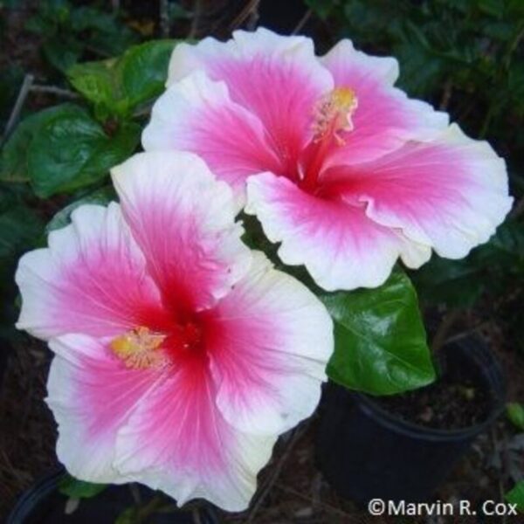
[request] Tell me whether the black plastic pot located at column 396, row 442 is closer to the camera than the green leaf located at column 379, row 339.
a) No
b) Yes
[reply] a) No
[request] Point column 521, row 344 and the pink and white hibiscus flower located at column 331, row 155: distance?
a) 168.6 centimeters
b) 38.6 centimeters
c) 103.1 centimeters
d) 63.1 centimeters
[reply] d) 63.1 centimeters
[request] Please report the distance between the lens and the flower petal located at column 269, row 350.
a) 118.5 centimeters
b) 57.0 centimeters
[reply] b) 57.0 centimeters
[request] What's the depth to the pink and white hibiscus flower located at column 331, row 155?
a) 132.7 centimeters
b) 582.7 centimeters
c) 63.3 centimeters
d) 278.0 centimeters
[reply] c) 63.3 centimeters
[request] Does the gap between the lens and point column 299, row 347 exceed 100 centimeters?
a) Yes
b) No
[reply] b) No
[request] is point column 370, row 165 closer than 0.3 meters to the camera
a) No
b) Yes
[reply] a) No
